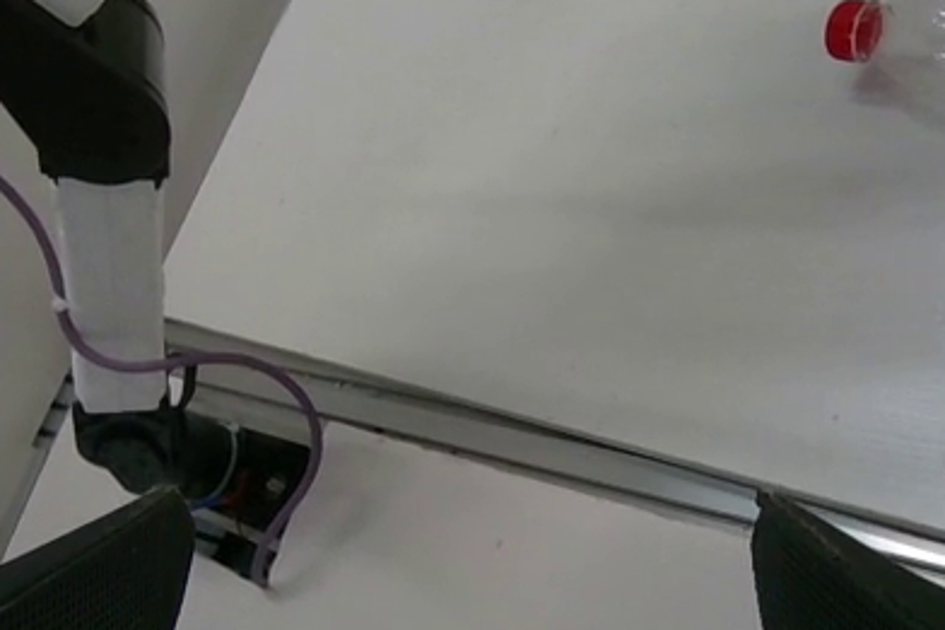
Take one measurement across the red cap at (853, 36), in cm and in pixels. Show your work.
Physical span ~ 3.1 cm
Edges: (853, 1), (853, 61)
Span in the image = 61 - 1 = 60 px
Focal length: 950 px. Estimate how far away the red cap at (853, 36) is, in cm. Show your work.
Depth = focal length * physical span / span in the image = 950 * 3.1 / 60 = 49.1 cm
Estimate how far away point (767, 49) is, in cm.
57.9
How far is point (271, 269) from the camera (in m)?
0.830
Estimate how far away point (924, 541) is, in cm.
42.4
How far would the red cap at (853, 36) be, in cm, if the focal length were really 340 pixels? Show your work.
Depth = focal length * physical span / span in the image = 340 * 3.1 / 60 = 17.6 cm
